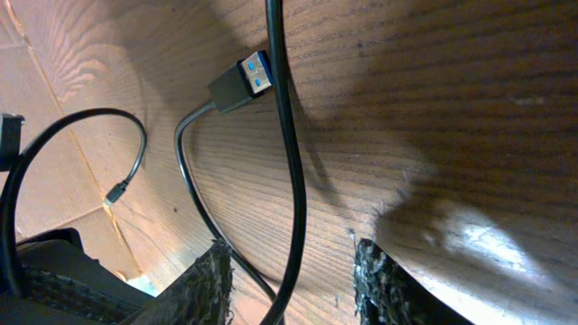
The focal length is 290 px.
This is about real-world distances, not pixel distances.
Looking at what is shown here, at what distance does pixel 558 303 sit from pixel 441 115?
0.050 meters

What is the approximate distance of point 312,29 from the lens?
85 millimetres

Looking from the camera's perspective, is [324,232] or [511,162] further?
[324,232]

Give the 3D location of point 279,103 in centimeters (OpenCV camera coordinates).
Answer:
(-0.2, -2.0, 10.2)

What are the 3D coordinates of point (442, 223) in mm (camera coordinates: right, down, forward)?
(42, 17, 79)

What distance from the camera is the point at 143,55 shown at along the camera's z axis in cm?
18.5

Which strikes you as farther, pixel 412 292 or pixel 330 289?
pixel 330 289

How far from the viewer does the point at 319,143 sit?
101 mm

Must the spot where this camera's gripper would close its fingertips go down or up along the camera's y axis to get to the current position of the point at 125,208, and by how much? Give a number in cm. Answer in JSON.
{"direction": "down", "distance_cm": 4.9}

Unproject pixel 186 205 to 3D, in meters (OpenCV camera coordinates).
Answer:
(-0.083, 0.037, 0.243)

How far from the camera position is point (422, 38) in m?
0.065

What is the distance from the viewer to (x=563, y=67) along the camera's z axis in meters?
0.050

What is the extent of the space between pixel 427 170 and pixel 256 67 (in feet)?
0.218

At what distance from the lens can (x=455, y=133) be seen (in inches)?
2.65

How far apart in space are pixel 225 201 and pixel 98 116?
28.7 cm

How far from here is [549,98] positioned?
0.174 feet

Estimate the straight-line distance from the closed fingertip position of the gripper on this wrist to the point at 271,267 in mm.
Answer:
80

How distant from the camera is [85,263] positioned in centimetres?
11.0

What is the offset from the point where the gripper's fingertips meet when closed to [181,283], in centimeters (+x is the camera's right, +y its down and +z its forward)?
(-2.6, -0.5, -2.3)

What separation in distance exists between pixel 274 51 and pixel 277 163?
0.047 m

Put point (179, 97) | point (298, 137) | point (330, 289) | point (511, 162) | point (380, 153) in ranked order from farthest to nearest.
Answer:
point (179, 97) → point (330, 289) → point (298, 137) → point (380, 153) → point (511, 162)

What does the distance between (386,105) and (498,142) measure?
26 millimetres

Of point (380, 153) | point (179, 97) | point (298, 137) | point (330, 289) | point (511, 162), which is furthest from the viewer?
point (179, 97)

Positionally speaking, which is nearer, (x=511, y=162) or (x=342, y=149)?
(x=511, y=162)

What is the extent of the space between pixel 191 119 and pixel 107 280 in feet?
0.296

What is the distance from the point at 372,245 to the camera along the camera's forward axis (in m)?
0.089

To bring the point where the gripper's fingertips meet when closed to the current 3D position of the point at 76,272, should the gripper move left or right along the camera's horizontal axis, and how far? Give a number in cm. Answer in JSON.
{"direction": "left", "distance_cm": 7.5}
